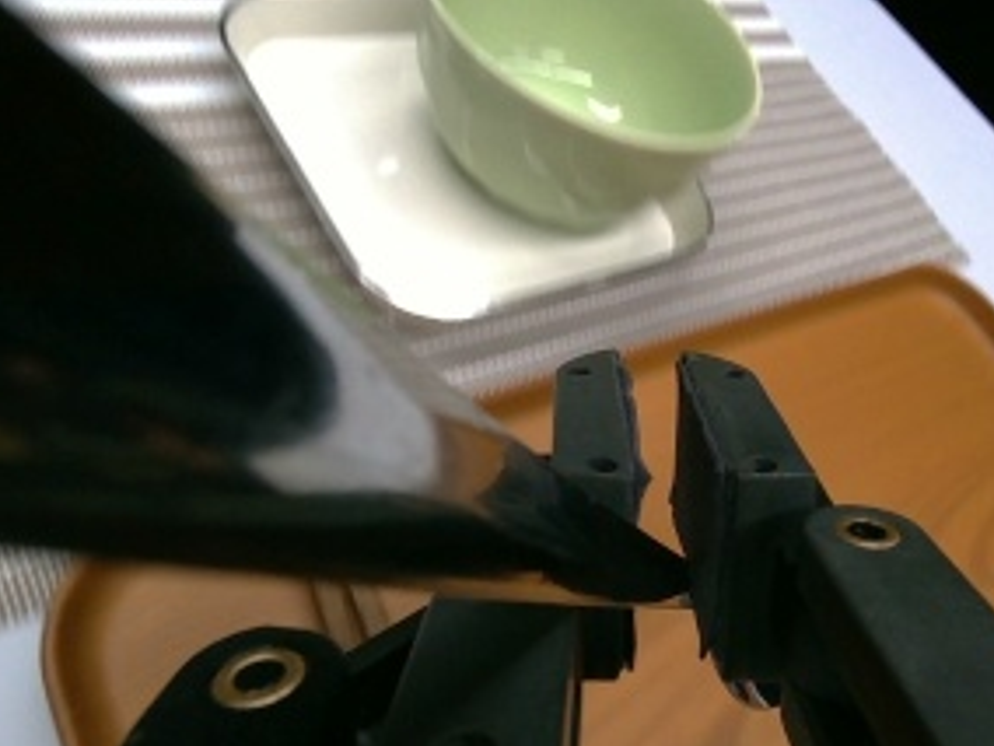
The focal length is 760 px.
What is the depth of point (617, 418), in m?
0.092
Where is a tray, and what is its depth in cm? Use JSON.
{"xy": [456, 260], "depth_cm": 25.9}
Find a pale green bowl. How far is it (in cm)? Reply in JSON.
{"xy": [596, 92], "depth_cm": 31.3}
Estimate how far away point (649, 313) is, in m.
0.284
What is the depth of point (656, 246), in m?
0.302
